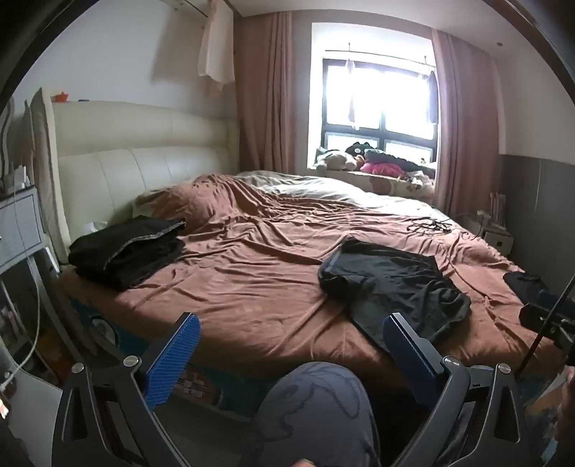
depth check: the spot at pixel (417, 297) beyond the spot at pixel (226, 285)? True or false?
False.
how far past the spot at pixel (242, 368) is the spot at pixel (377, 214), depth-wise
Approximately 31.3 inches.
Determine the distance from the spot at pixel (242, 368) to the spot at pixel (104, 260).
Approximately 14.2 inches.
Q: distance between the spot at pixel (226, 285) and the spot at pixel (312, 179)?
Approximately 53.1 inches.
